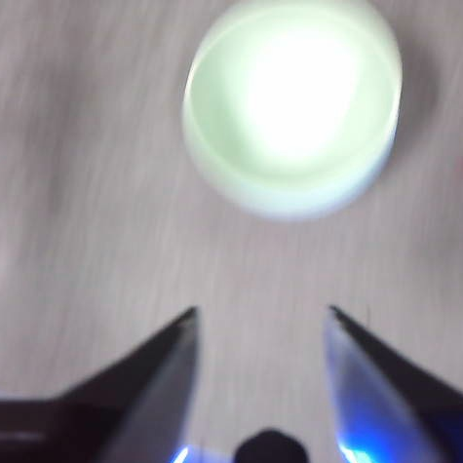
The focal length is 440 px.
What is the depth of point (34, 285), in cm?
40.1
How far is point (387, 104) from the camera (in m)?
0.268
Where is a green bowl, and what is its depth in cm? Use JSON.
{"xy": [291, 101], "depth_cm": 33.8}
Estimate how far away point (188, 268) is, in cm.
36.6
